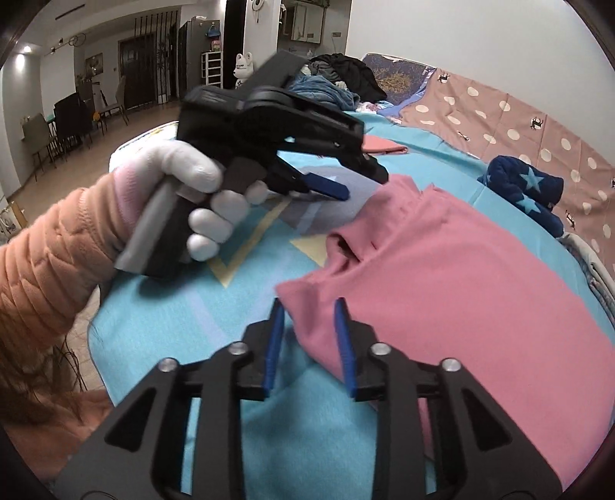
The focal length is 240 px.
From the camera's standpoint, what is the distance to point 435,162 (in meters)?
0.413

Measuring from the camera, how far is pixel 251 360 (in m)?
0.074

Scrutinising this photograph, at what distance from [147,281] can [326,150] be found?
0.540ft

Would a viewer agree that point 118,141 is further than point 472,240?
Yes

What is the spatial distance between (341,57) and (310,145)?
1.371 meters

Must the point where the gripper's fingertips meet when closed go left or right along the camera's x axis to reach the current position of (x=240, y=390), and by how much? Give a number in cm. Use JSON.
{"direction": "left", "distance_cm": 2.3}

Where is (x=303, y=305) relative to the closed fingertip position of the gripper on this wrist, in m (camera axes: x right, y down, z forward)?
(-0.004, -0.002, 0.001)

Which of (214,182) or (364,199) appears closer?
(214,182)

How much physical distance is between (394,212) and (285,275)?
0.112 meters

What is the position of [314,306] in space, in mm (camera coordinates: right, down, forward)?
(4, 36, 133)

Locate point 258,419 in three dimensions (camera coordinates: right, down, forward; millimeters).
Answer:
(-24, 85, 89)

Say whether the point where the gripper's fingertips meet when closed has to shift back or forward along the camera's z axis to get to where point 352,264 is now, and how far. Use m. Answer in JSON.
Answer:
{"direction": "forward", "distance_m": 0.033}

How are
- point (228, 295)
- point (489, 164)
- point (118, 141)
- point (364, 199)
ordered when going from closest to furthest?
point (228, 295) → point (364, 199) → point (489, 164) → point (118, 141)

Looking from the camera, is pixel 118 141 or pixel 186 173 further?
pixel 118 141

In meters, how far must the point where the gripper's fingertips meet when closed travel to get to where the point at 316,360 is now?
0.029

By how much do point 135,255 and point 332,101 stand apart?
969 millimetres

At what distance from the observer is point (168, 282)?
14.7cm

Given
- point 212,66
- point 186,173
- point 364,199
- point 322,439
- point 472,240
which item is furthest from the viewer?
point 212,66

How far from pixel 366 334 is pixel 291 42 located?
4.085 m

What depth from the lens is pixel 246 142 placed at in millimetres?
145

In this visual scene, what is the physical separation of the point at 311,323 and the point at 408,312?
6.1cm

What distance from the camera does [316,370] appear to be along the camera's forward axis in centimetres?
11.3

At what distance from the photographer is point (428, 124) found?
0.856 meters

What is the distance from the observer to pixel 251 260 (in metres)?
0.172

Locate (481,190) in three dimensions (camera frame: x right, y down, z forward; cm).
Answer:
(31.5, -9.7, 33.6)

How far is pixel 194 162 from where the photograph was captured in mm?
122

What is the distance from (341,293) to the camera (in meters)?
0.140
